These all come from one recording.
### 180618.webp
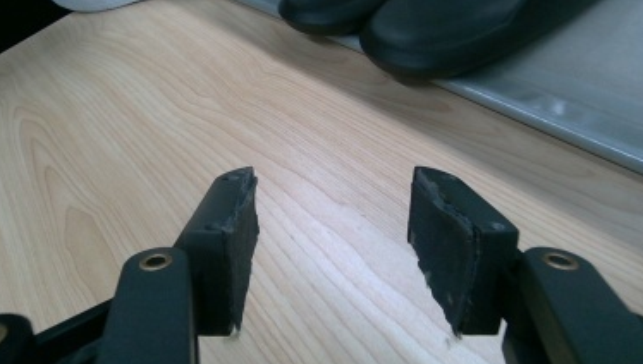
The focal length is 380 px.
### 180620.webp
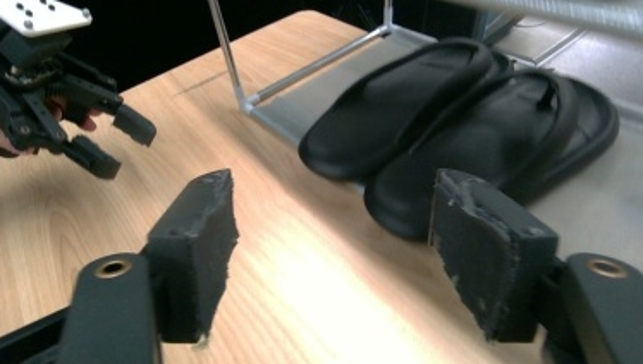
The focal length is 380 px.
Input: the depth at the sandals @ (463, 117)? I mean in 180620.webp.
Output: 35.4 centimeters or so.
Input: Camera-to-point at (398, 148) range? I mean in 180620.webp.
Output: It's about 33.4 centimeters away.
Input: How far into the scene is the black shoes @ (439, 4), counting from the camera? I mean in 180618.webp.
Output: Roughly 25.0 centimeters.
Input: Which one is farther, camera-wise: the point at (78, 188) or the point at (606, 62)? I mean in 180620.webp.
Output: The farther one is the point at (606, 62).
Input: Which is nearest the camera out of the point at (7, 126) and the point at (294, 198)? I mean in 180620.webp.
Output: The point at (7, 126).
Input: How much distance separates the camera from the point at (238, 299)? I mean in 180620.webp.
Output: I'd say 28.8 centimeters.
